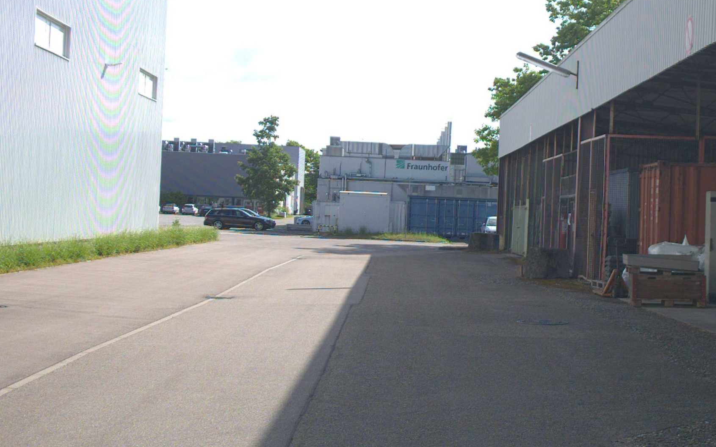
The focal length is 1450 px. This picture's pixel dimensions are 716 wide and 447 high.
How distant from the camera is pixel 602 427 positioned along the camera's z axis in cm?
1055

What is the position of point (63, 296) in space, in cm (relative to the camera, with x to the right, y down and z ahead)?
(-469, 116, 2312)

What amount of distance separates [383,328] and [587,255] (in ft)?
53.9

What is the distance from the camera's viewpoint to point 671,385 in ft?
43.1

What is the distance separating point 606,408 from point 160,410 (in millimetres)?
3516

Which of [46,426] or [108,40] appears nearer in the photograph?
[46,426]

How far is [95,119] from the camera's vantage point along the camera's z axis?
46.1 metres

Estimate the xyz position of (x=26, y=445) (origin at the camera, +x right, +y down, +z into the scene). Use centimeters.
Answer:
(-215, 143, 940)

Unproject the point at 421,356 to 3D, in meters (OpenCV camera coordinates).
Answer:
(0.67, 1.40, 15.37)

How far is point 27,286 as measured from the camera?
24728 millimetres

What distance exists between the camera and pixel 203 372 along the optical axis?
44.6 feet

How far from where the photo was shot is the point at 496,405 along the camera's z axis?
457 inches

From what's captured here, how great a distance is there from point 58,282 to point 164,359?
12.6m

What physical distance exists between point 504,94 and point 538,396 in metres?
60.3

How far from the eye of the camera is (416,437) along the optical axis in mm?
9840

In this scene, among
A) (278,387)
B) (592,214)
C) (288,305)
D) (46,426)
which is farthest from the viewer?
(592,214)

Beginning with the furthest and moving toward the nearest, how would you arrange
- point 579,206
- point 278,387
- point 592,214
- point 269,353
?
point 579,206 > point 592,214 > point 269,353 > point 278,387

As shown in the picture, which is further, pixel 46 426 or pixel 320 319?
pixel 320 319

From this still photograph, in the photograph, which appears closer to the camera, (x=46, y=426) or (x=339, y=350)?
(x=46, y=426)

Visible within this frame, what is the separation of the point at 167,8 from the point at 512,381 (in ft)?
155

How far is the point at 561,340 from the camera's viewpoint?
57.5ft

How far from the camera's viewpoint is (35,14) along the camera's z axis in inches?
1504

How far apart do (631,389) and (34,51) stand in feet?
92.7
